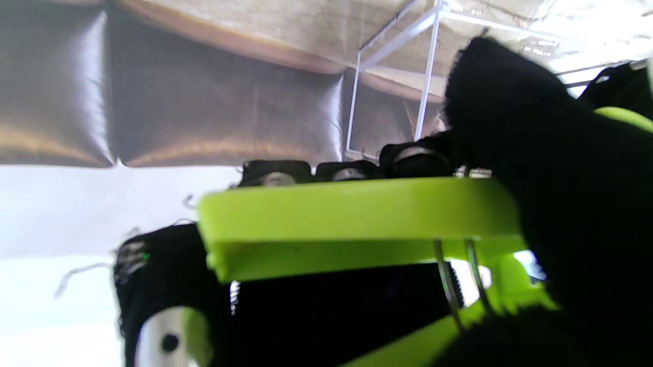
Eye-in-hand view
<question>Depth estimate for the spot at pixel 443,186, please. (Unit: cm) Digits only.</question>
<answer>7.0</answer>
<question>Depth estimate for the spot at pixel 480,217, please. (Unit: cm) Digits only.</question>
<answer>7.0</answer>
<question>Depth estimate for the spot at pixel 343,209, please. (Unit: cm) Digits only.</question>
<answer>7.0</answer>
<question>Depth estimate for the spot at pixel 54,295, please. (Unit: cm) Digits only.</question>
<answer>32.1</answer>
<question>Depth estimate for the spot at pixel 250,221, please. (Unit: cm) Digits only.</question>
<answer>7.0</answer>
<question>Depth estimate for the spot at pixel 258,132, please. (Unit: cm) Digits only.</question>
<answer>47.0</answer>
